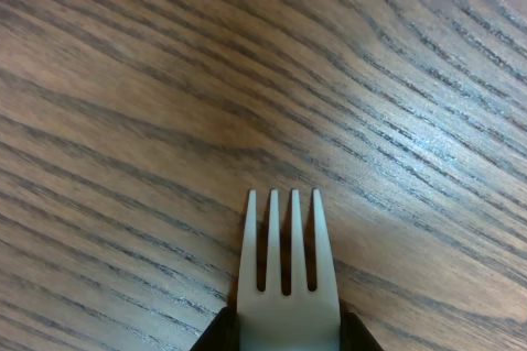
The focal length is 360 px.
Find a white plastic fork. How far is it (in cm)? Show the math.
Location: (290, 324)
Edges: (237, 292), (336, 292)
Size in pixels = 336 − 237 = 99 px
True size ≈ 2.5 cm
Depth = focal length × true size ÷ size in pixels = 360 × 2.5 ÷ 99 = 9.1 cm
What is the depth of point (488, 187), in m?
0.089
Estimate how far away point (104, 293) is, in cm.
9.8
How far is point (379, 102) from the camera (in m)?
0.084
